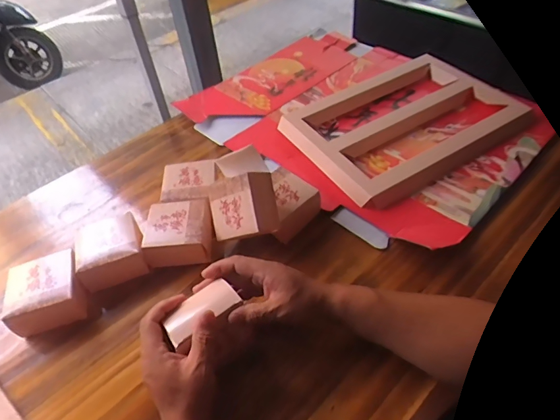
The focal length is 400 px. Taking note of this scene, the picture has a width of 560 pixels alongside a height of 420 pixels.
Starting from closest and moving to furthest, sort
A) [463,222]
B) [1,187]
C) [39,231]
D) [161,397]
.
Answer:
1. [161,397]
2. [463,222]
3. [39,231]
4. [1,187]

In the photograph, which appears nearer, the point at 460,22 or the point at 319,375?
the point at 319,375

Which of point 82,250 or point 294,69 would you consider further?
point 294,69

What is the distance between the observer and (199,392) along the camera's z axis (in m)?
0.40

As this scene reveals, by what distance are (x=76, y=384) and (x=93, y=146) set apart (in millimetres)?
1982

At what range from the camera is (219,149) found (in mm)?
790

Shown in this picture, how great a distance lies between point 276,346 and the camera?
0.52 m

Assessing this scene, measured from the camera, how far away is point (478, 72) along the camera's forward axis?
1.10 metres

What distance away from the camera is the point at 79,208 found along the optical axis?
2.312 feet

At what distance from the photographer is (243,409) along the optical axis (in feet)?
1.57

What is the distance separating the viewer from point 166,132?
2.776ft

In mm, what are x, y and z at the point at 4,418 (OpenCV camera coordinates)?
(-326, 247, 472)

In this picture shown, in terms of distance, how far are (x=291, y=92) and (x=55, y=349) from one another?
66.6 cm

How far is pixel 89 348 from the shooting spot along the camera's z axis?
0.52 meters

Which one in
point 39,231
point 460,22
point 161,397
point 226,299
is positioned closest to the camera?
point 161,397

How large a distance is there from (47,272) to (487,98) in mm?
806

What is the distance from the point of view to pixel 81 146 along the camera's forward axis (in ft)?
7.34

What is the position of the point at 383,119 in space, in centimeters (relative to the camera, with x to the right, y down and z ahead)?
(20.0, -17.5, 76.9)

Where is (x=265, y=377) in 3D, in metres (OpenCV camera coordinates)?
(-0.018, 0.209, 0.498)

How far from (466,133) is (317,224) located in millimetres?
326

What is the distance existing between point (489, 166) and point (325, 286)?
0.40 metres

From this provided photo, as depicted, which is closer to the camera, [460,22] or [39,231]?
[39,231]

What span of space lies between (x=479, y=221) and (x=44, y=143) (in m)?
2.38
